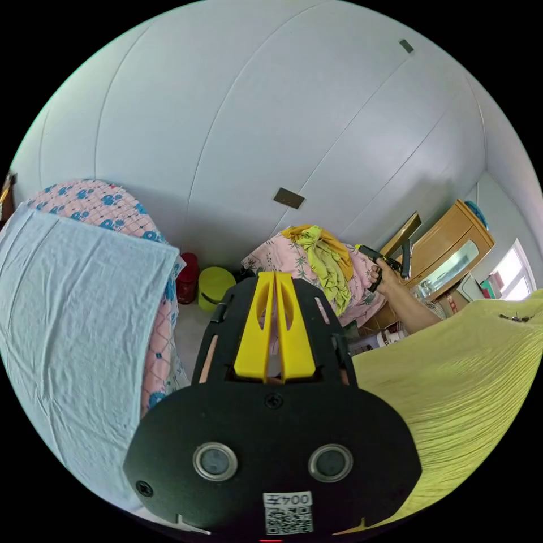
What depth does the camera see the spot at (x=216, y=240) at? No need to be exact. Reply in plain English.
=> Measured from the camera, the spot at (x=216, y=240) is 105 cm away.
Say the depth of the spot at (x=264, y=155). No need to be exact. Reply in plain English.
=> From the viewpoint of this photo, the spot at (x=264, y=155) is 65 cm away.
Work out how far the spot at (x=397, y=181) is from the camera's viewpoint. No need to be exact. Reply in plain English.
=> Along the camera's viewing axis, the spot at (x=397, y=181) is 78 cm out.
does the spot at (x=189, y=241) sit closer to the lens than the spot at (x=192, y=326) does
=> yes
